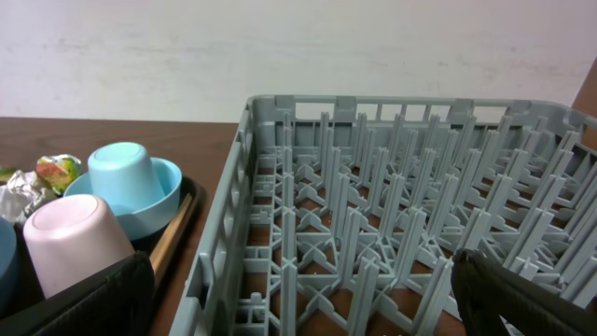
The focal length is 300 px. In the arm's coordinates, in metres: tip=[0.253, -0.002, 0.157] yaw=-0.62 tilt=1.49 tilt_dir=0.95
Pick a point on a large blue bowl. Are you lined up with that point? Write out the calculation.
Large blue bowl: at (142, 223)
Going straight down, the gripper lands: below the image
Gap right in the image: about -0.160 m
Gap up in the image: about 0.176 m
Image right, in the arm's axes = (cos(yaw), sin(yaw)) = (cos(-0.62), sin(-0.62)) = (0.814, -0.581)
Image up, in the arm's axes = (-sin(yaw), cos(yaw)) = (0.581, 0.814)
Move = gap right * image right + gap up * image up = -0.160 * (0.814, -0.581) + 0.176 * (0.581, 0.814) = (-0.028, 0.236) m
Goal = tip + move = (0.253, -0.002) + (-0.028, 0.236) = (0.225, 0.234) m
Length of the move = sqrt((-0.028)^2 + 0.236^2) = 0.238 m
Lined up (within 0.02 m)? 0.238 >= 0.02, so no
